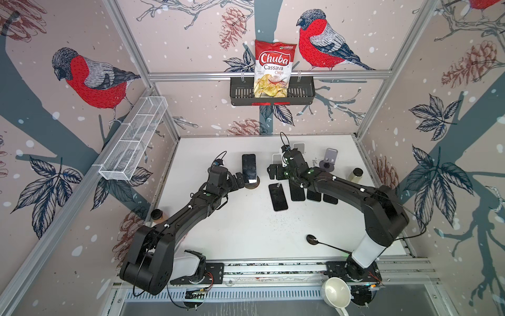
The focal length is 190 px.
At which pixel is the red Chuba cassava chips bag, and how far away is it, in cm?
(273, 61), 84.5 cm
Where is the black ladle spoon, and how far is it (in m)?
(311, 239), 0.810 m
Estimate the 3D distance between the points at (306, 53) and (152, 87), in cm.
77.7
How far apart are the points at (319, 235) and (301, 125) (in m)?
0.664
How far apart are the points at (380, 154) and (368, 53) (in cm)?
53.3
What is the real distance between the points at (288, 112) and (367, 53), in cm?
47.7
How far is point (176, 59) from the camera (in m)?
0.911
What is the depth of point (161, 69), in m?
0.941
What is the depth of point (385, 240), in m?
0.464
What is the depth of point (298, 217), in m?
0.895
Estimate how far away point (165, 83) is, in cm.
99.3
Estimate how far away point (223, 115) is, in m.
1.169
